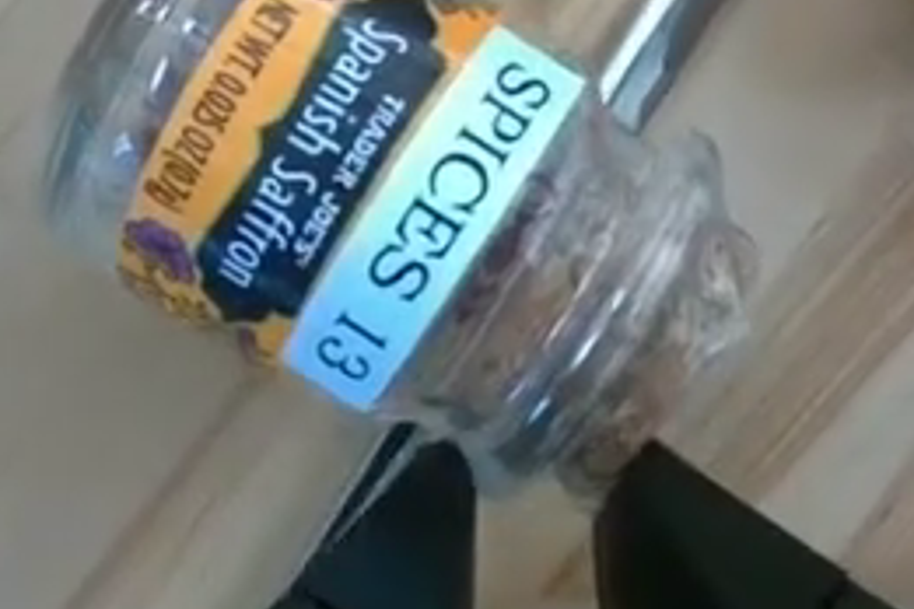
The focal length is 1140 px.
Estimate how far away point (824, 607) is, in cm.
7.1
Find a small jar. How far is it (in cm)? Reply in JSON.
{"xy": [351, 176], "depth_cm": 8.7}
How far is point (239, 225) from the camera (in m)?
0.089
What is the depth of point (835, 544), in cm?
17.9
